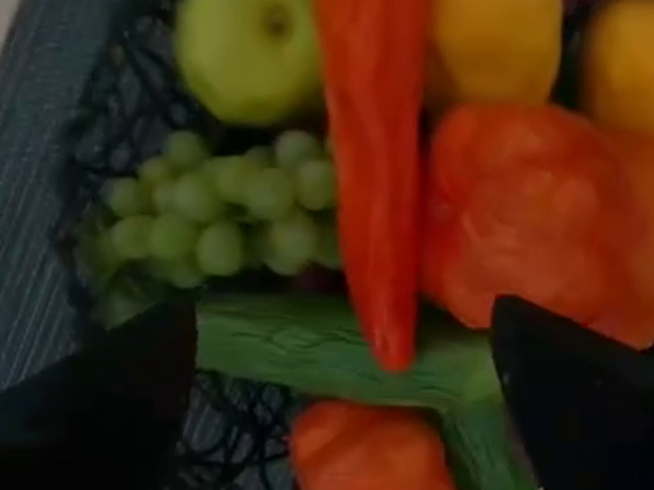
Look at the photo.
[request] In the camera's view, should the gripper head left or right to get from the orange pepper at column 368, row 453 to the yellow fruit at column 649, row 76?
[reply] Right
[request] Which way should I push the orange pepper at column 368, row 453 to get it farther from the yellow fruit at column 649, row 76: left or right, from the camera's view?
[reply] Left
